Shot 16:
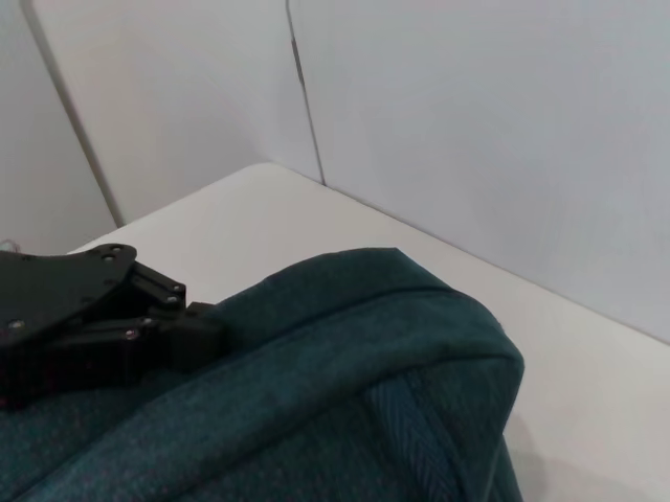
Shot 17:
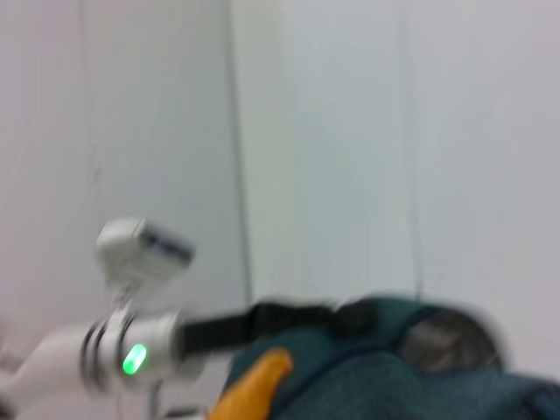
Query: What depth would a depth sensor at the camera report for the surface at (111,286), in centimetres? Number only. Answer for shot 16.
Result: 22.5
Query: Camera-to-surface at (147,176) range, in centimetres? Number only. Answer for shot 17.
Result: 131.7
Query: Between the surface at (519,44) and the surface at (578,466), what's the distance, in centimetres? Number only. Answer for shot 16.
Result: 24.1
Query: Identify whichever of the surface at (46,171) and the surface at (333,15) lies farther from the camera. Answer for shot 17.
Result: surface at (46,171)
